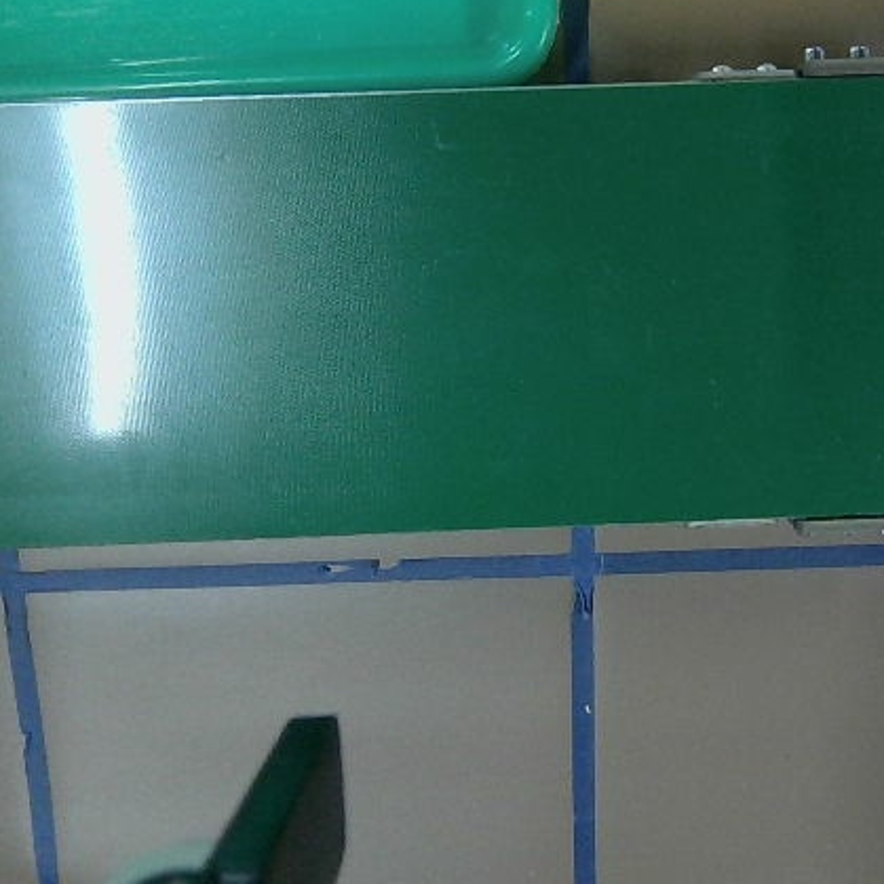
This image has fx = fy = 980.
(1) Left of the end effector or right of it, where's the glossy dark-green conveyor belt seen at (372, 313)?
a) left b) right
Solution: a
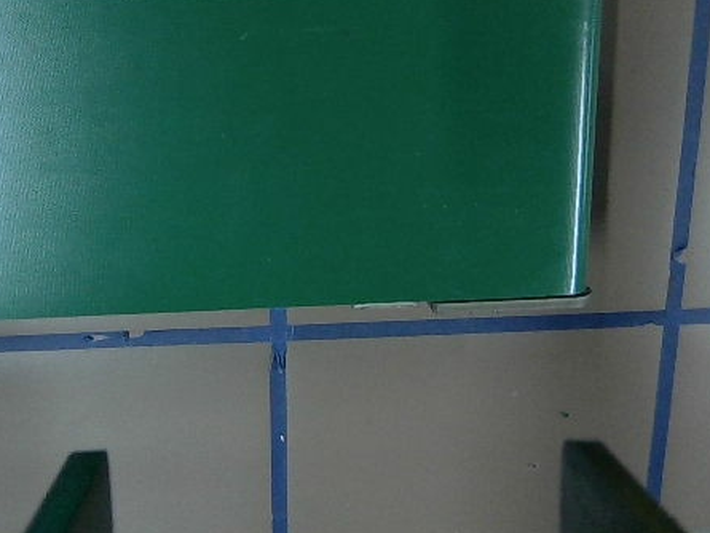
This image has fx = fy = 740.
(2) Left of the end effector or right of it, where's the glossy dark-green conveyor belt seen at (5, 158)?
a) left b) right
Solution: a
